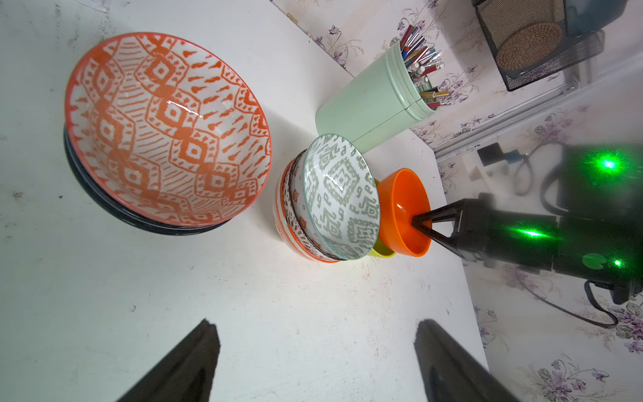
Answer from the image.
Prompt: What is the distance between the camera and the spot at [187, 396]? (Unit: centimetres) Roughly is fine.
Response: 8

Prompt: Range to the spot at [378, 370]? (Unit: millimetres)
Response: 327

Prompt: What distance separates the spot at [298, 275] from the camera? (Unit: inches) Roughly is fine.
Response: 11

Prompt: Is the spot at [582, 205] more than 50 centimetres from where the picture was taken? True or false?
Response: false

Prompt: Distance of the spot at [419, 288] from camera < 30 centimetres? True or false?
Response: false

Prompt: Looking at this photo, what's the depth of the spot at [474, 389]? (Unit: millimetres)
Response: 64

